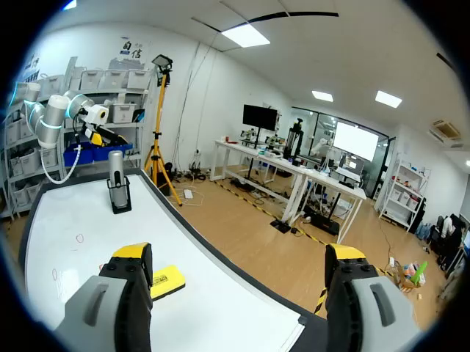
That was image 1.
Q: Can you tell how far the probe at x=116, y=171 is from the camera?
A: 0.36 m.
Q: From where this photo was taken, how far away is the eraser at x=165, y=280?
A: 0.23 m.
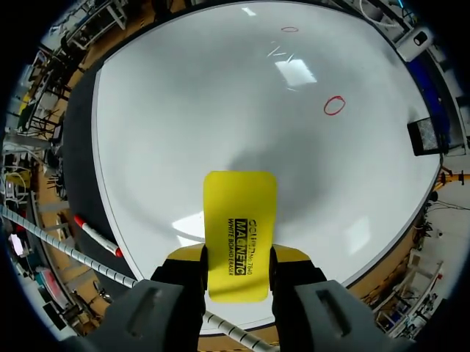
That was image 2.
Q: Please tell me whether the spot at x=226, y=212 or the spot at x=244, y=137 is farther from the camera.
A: The spot at x=244, y=137.
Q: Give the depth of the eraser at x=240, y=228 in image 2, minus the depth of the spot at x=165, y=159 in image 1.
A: -2.38 m.
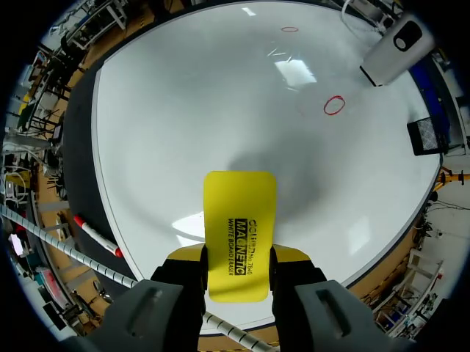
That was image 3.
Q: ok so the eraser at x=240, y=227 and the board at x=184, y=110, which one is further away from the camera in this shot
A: The board.
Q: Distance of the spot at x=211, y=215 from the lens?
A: 0.09 m.
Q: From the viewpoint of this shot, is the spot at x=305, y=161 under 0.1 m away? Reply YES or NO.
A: NO.
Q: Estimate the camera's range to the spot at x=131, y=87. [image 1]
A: 1.20 m.
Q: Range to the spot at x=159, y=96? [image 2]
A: 0.17 m.
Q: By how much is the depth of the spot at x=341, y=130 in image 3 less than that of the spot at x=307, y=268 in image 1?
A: 1.07 m.
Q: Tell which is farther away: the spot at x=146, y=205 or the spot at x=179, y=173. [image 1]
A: The spot at x=179, y=173.
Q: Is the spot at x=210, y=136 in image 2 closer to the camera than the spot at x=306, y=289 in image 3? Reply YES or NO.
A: NO.
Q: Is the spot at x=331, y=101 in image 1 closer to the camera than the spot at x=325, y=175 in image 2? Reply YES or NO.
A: NO.
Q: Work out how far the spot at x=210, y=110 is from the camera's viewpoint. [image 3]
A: 0.16 m.
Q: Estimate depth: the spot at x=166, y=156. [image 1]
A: 2.49 m.
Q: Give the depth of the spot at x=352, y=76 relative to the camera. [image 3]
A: 0.16 m.
